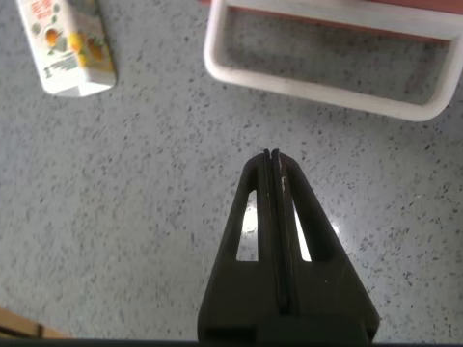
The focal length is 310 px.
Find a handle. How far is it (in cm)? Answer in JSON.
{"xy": [454, 28], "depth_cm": 16.1}
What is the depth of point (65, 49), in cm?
22.4
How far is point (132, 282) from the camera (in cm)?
29.7
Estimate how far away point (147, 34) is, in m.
0.251
